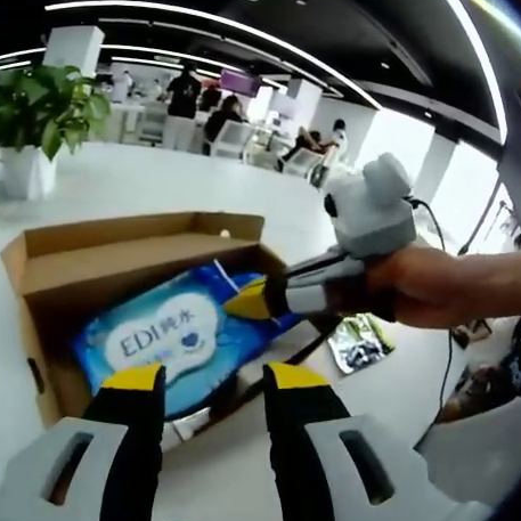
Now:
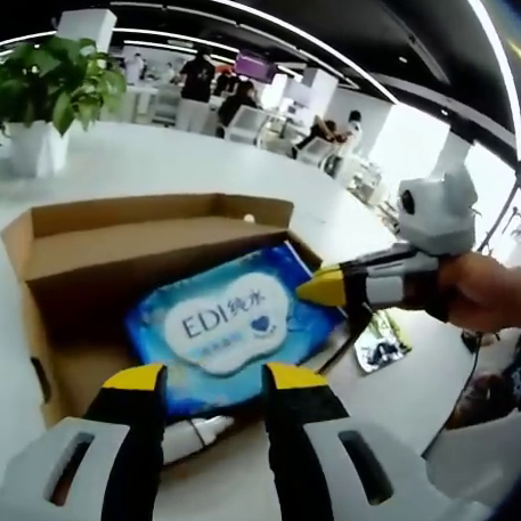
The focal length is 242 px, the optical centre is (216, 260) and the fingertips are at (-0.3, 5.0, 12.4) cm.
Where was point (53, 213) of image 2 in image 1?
[44, 235]
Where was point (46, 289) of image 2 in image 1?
[40, 301]
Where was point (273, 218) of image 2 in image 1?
[246, 232]
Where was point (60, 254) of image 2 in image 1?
[52, 272]
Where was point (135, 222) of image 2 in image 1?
[120, 242]
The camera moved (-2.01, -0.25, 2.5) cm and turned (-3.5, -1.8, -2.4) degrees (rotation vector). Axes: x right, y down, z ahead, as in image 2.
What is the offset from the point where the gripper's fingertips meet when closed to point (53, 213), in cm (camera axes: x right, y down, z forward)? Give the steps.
In image 1: (44, 235)
Lens distortion: too large to triangulate
Estimated depth ≈ 25.0 cm
Right of the camera ≈ -20.6 cm
Down from the camera ≈ -5.9 cm
From the fingertips = (right, down, depth) - fingertips = (-20.6, -5.9, 25.0) - (-0.3, 5.0, 12.4) = (-20.3, -10.9, 12.6) cm
If I closed now, would that point be between the fingertips? no
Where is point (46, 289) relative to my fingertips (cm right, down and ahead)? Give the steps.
In image 1: (40, 301)
Lens distortion: too large to triangulate
Estimated depth ≈ 14.9 cm
Right of the camera ≈ -12.9 cm
Down from the camera ≈ 2.2 cm
From the fingertips = (right, down, depth) - fingertips = (-12.9, 2.2, 14.9) - (-0.3, 5.0, 12.4) = (-12.6, -2.8, 2.5) cm
If I closed now, would that point be between the fingertips? no
